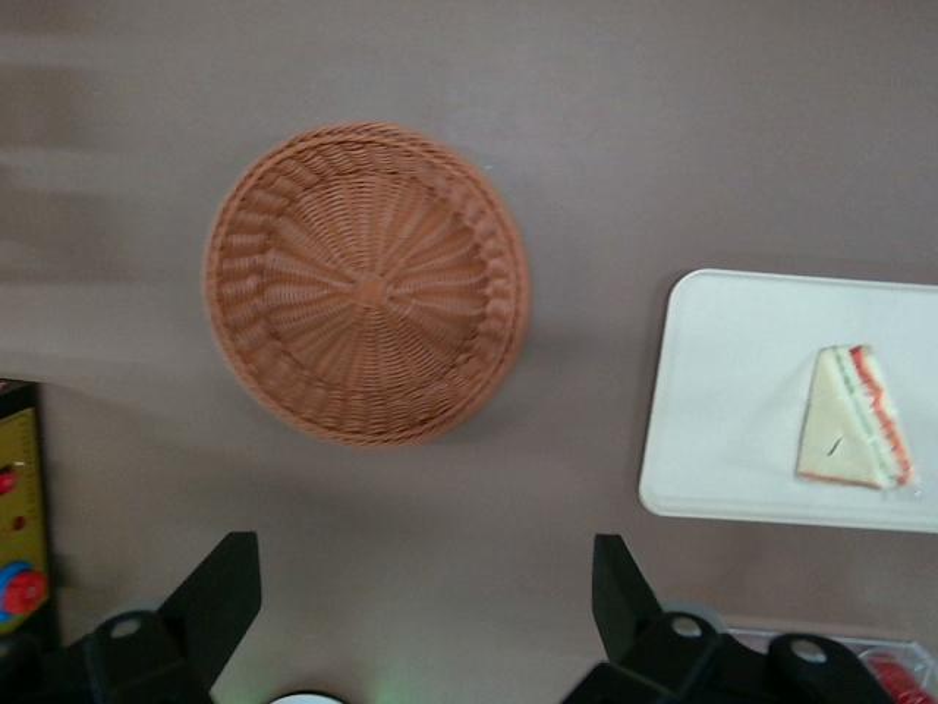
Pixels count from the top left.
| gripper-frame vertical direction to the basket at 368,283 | Up |
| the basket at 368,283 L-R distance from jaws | Left by 3.4 in |
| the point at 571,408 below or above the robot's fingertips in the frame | Above |
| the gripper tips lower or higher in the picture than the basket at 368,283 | Lower |
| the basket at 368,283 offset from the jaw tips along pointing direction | 15.8 in |
